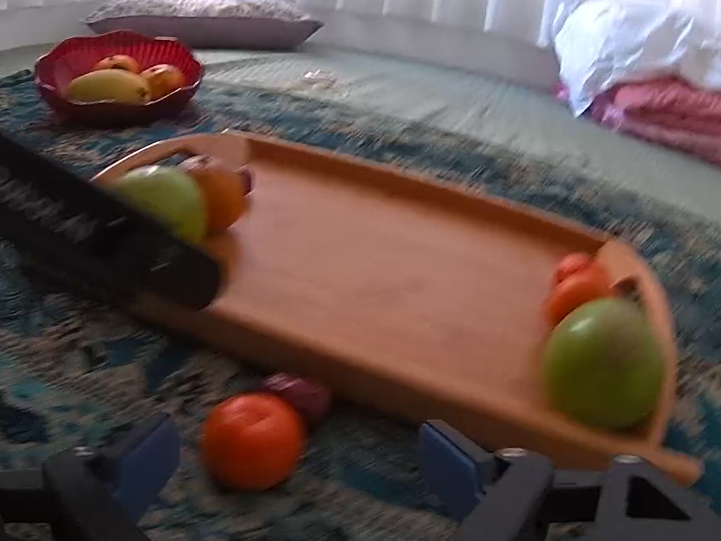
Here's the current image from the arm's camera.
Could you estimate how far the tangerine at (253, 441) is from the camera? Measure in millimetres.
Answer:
174
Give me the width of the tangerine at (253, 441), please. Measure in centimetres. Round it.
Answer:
4
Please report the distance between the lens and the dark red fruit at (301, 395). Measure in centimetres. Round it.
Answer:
20
